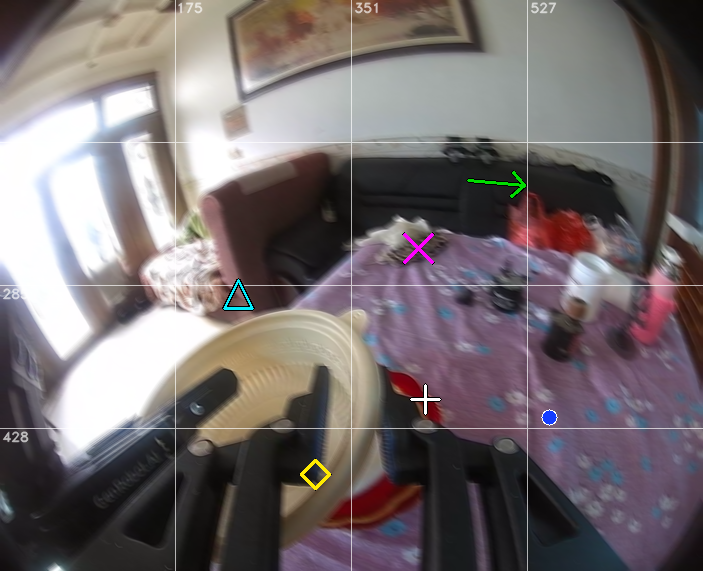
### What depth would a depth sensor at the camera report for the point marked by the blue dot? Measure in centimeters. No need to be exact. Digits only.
25

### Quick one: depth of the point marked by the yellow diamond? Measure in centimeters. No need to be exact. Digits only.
6

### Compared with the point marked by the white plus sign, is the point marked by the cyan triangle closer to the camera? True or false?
False.

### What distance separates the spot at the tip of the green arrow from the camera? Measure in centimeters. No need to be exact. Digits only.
109

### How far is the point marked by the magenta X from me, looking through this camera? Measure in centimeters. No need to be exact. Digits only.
61

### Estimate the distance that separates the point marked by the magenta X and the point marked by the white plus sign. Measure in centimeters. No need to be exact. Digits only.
42

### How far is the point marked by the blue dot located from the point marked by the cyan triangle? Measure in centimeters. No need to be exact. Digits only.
153

